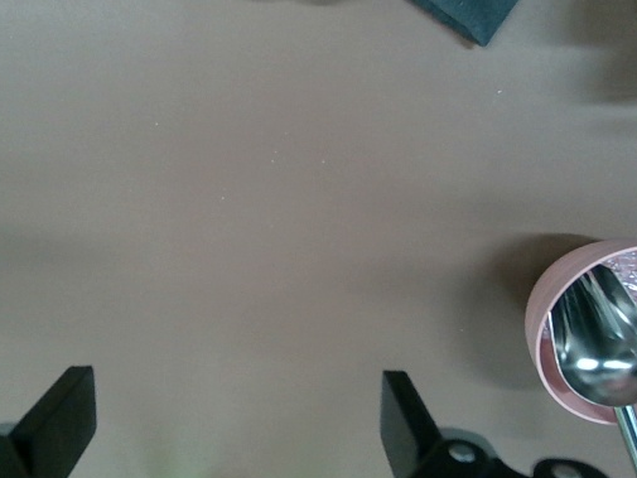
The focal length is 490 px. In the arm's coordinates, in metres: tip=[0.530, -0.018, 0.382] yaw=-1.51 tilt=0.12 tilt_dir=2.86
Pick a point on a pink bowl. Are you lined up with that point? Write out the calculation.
Pink bowl: at (569, 271)
Going straight down, the gripper lands at: (275, 177)
Gap right in the image ≈ 0.283 m
Gap up in the image ≈ -0.078 m
Image right, in the arm's axes = (cos(yaw), sin(yaw)) = (cos(-1.51), sin(-1.51)) = (0.061, -0.998)
Image up, in the arm's axes = (-sin(yaw), cos(yaw)) = (0.998, 0.061)
Move = gap right × image right + gap up × image up = 0.283 × (0.061, -0.998) + (-0.078) × (0.998, 0.061) = (-0.061, -0.287) m
Goal = tip + move = (0.530, -0.018) + (-0.061, -0.287) = (0.469, -0.305) m
Distance to move = √((-0.061)² + (-0.287)²) = 0.293 m
Lined up (within 0.02 m)? 0.293 ≥ 0.02, so no
